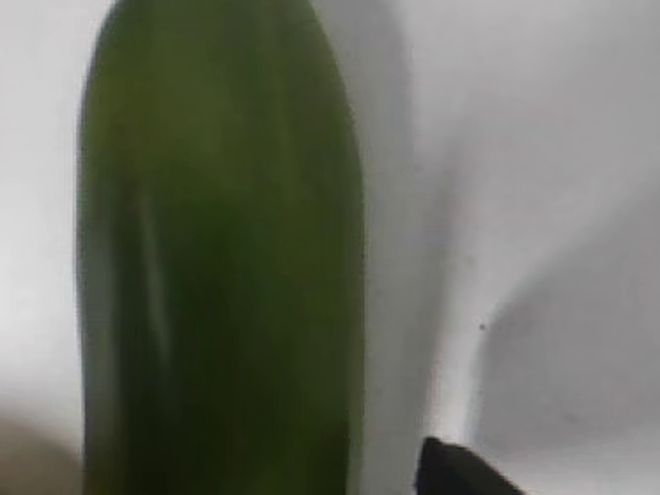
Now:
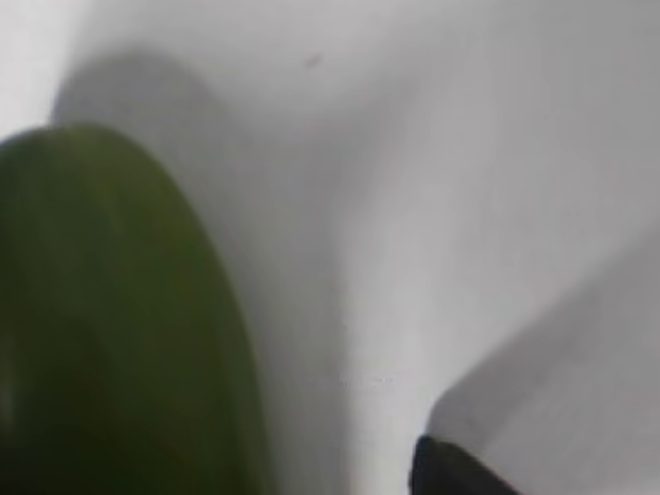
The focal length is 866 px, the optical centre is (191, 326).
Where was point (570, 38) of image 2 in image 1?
out of view
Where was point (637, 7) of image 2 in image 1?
out of view
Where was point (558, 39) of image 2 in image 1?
out of view
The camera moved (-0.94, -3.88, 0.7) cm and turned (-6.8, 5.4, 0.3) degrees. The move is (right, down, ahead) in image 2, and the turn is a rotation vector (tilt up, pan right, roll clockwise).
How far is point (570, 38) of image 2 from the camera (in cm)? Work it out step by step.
In image 1: out of view, so can't triangulate
Depth ≈ 9.8 cm
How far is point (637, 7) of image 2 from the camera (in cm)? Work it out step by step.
In image 1: out of view, so can't triangulate
Depth ≈ 9.5 cm
